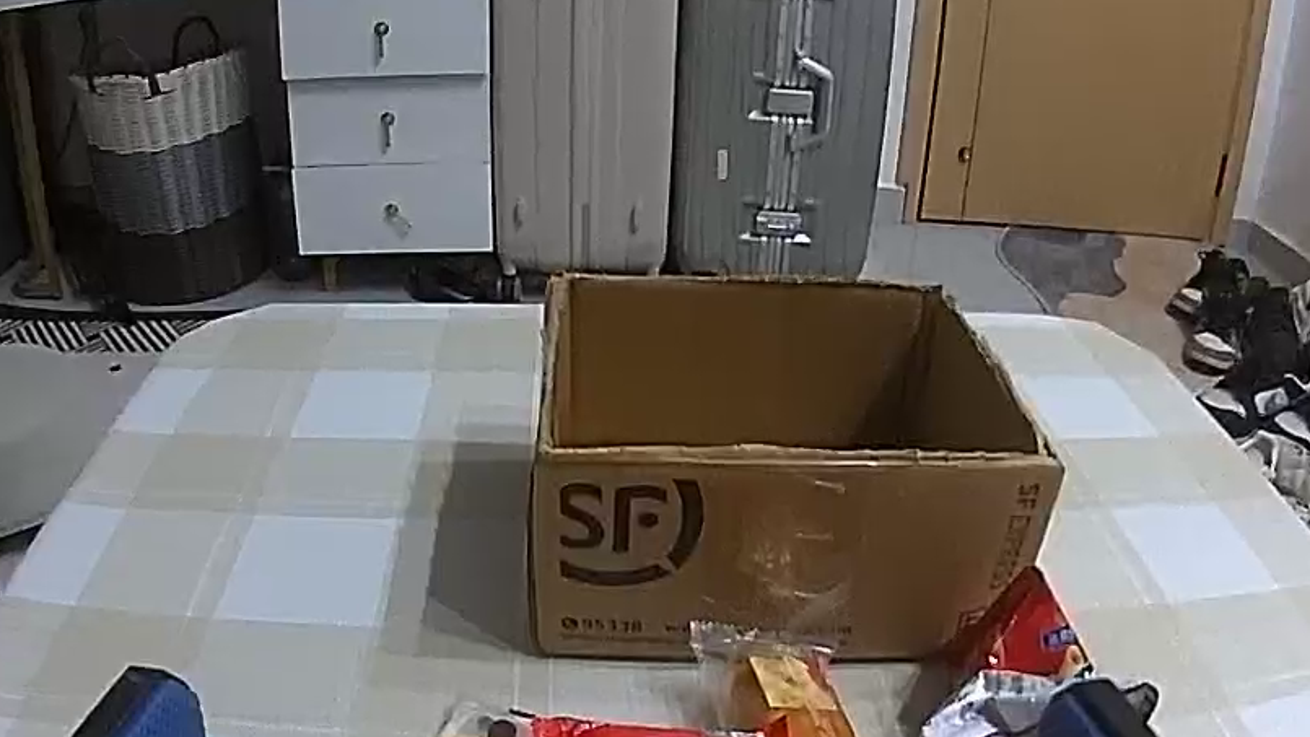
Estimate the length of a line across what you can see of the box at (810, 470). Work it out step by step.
Actual size ≈ 20.9 cm
Endpoints: (535, 466), (1062, 474)
Size in the image = √((1062 − 535)² + (474 − 466)²) = 527 px
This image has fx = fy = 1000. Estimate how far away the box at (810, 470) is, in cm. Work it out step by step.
Depth = focal length × actual size / size in the image = 1000 × 20.9 / 527 = 39.7 cm
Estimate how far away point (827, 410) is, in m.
0.541
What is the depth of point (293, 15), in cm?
161.4
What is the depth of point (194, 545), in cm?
46.9
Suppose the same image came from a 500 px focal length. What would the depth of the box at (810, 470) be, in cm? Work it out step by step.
Depth = focal length × actual size / size in the image = 500 × 20.9 / 527 = 19.8 cm
